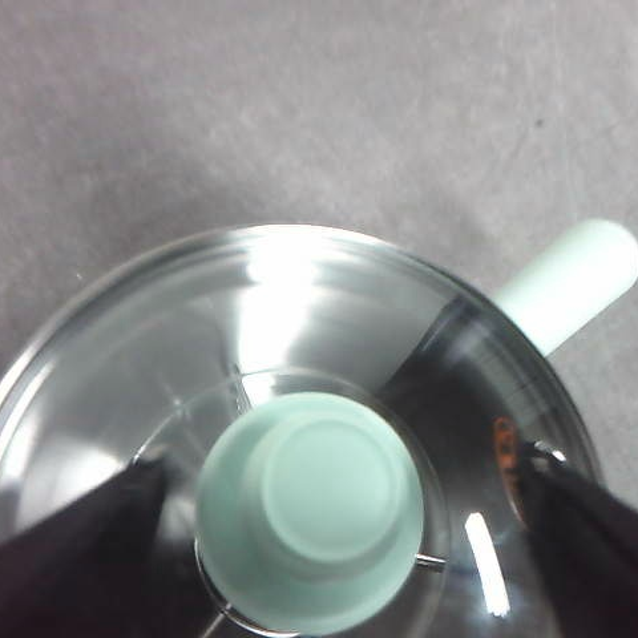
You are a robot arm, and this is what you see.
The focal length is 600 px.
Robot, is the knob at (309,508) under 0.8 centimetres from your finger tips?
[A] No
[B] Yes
A
